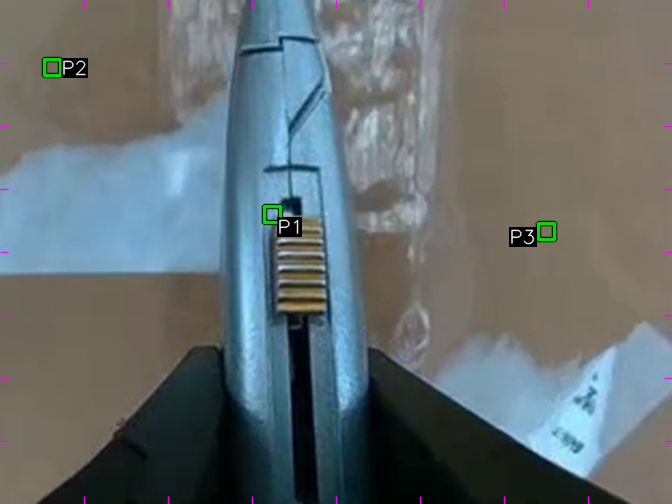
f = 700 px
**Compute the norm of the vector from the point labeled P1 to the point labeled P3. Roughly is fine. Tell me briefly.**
I get 7 centimetres.

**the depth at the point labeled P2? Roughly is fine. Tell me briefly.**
About 13 centimetres.

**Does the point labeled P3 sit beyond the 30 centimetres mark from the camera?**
Nope

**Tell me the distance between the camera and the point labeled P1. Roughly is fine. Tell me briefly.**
9 centimetres.

